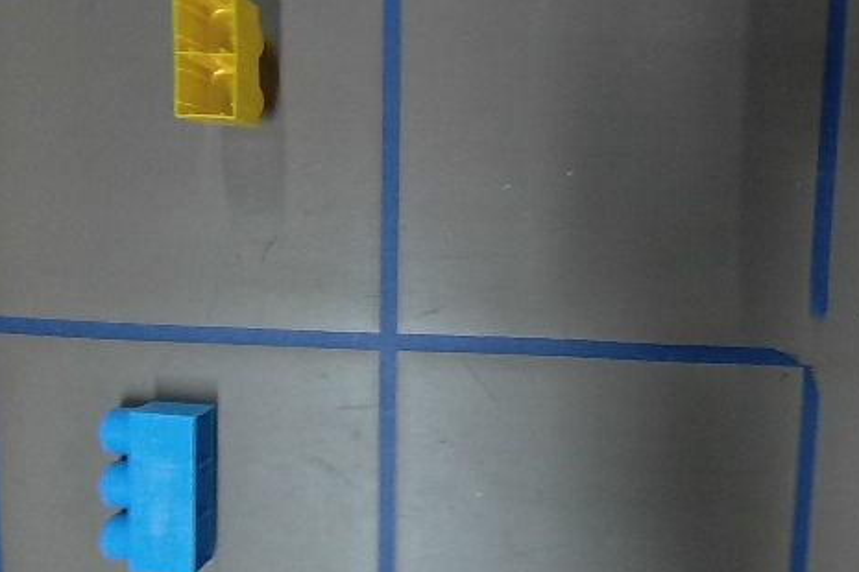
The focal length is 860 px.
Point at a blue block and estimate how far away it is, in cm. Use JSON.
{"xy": [159, 488], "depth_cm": 47.4}
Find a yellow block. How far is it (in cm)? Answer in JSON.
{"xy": [217, 19], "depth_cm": 44.5}
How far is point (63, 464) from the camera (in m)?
0.509
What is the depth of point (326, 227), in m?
0.484
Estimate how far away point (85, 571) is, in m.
0.517
